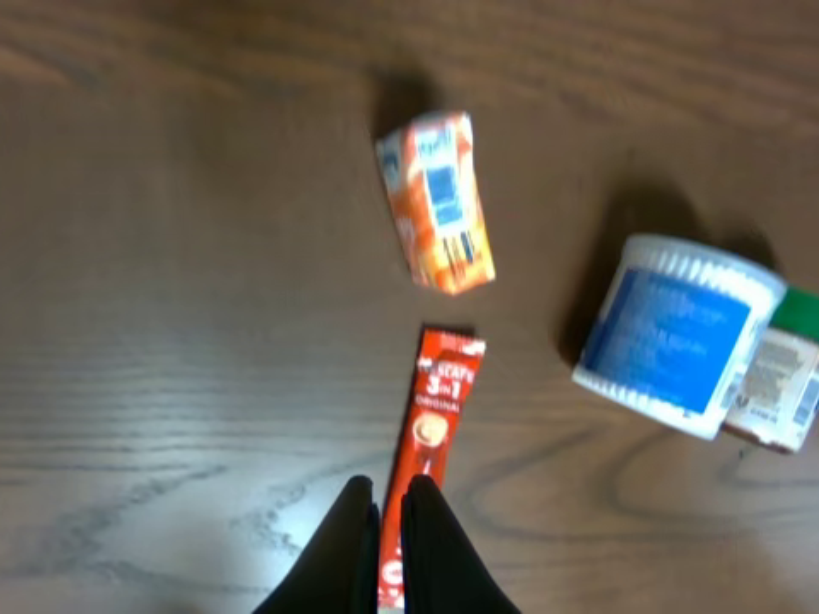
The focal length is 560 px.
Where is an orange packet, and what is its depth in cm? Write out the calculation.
Location: (424, 154)
Edges: (420, 116), (449, 292)
Span in the image = sqrt((449 - 420)**2 + (292 - 116)**2) = 178 px
Real span ~ 7.8 cm
Depth = focal length * real span / span in the image = 560 * 7.8 / 178 = 24.5 cm
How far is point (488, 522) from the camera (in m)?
0.327
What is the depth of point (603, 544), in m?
0.352
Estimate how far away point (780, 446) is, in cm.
29.2
